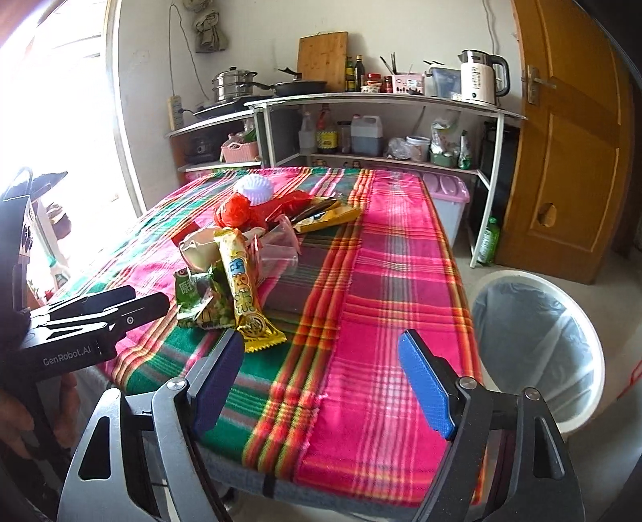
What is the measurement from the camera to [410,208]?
1.157ft

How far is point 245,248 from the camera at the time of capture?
0.713 ft

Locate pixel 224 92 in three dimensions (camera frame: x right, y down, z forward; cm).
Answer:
(-52.2, -97.5, 102.7)

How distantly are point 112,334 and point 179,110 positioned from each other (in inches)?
62.45

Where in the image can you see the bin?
(540, 345)

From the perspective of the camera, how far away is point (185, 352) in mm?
174

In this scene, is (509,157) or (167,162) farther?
(167,162)

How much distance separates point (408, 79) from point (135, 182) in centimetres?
153.7

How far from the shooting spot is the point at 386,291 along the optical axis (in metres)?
0.218

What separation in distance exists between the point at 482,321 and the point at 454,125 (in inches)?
40.22

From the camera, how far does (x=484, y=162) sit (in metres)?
0.932

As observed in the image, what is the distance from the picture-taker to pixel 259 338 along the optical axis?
0.175m

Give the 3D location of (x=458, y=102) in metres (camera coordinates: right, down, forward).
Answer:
(0.498, -0.602, 0.630)

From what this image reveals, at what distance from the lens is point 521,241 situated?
2.908 feet

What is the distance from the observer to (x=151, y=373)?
0.148 m

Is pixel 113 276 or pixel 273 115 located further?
pixel 273 115

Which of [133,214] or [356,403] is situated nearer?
[356,403]

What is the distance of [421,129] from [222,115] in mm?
1066
